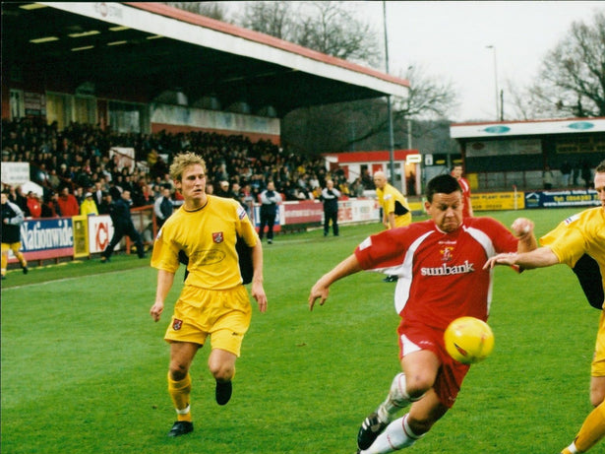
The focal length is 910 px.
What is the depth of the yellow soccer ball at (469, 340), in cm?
548.4
